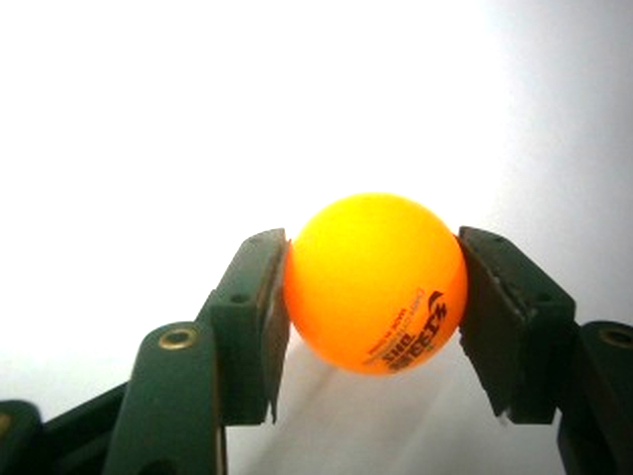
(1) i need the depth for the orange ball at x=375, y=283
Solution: approximately 69 millimeters
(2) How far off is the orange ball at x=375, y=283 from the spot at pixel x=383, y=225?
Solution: approximately 10 millimeters
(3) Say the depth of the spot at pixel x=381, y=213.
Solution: approximately 74 millimeters
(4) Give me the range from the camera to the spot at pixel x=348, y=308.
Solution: approximately 70 millimeters
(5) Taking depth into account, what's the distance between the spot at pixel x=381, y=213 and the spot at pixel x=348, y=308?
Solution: approximately 17 millimeters
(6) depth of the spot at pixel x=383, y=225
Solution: approximately 72 millimeters
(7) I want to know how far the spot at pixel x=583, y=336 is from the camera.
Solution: approximately 63 millimeters
